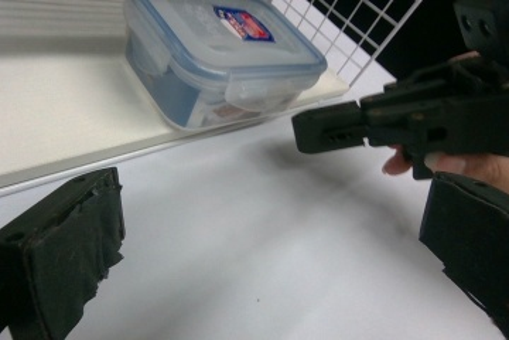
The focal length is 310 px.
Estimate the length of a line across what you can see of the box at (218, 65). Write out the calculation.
Real span: about 13.1 cm
Endpoints: (132, 65), (325, 65)
Span in the image = 325 - 132 = 193 px
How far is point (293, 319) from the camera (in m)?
0.161
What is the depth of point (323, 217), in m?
0.219
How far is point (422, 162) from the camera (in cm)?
17.9
